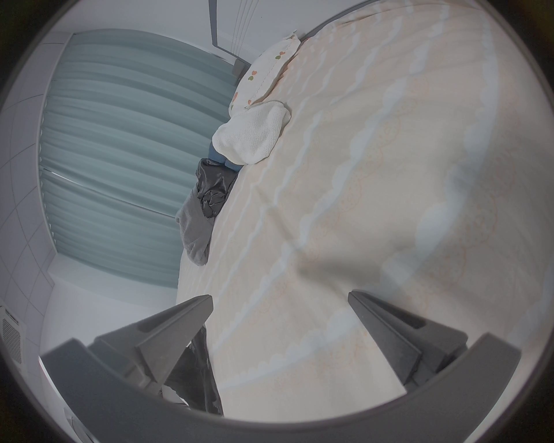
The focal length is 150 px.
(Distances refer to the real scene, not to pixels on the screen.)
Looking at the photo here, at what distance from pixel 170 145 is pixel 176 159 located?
0.153 m

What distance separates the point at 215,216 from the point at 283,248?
0.384 m

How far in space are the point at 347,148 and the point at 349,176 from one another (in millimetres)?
29

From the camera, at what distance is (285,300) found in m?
0.129

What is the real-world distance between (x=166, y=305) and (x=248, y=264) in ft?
9.574

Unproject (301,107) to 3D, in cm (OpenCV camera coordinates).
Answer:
(4.0, -18.5, 20.3)

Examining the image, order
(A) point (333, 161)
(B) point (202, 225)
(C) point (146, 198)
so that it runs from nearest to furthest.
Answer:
(A) point (333, 161), (B) point (202, 225), (C) point (146, 198)

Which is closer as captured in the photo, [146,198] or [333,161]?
[333,161]

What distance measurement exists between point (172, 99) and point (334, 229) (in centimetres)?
165.3

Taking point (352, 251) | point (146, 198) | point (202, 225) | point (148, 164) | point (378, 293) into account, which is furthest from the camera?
point (146, 198)

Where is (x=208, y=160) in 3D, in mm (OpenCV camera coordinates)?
(-183, -167, 364)

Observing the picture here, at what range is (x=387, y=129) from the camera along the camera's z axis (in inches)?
3.40

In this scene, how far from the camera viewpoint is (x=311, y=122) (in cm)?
17.0

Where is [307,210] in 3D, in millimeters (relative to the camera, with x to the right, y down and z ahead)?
(29, -11, 139)

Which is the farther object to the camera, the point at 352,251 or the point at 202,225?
the point at 202,225

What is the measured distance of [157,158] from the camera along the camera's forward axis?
116.1cm

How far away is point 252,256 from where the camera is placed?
200 mm

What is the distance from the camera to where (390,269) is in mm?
70

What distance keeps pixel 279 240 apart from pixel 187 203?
385 mm

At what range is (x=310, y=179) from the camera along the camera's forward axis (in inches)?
5.75

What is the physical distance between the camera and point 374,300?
7.0cm

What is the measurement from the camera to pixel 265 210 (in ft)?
0.675

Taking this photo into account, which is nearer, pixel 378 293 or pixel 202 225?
pixel 378 293
